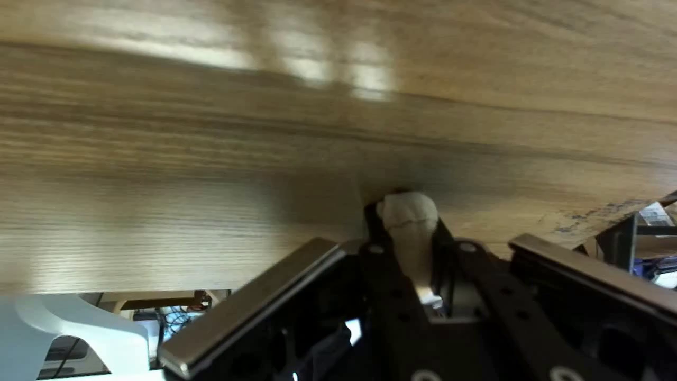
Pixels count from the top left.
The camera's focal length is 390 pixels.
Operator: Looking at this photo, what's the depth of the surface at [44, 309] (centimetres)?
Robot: 38.5 cm
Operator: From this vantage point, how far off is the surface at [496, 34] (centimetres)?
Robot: 9.0 cm
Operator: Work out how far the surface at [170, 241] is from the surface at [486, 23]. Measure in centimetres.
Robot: 14.0 cm
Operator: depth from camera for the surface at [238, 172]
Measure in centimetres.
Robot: 12.5 cm
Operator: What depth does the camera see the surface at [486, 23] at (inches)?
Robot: 3.4 in
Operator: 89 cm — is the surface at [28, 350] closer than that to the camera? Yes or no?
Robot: Yes
